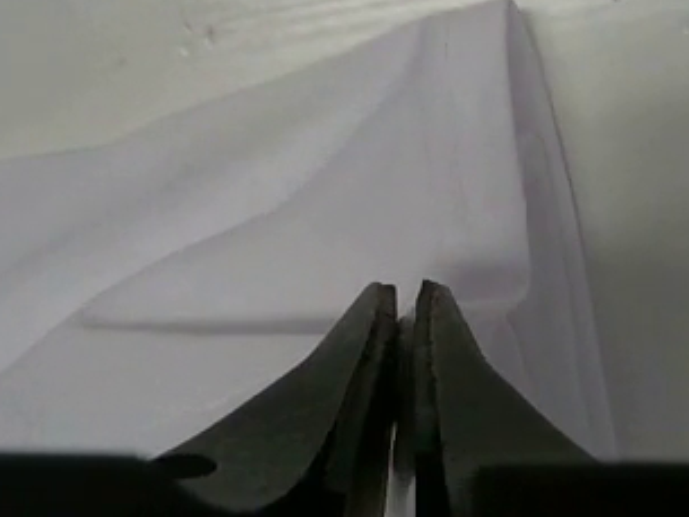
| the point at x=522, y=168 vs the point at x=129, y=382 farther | the point at x=129, y=382 |
